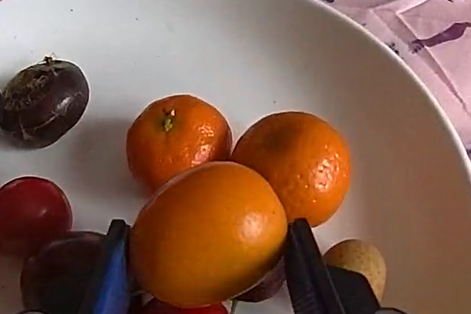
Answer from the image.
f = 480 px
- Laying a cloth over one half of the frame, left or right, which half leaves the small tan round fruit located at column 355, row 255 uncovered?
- left
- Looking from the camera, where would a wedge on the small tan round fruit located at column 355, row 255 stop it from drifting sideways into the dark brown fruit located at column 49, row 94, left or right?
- left
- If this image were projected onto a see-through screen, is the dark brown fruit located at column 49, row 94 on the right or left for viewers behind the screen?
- right
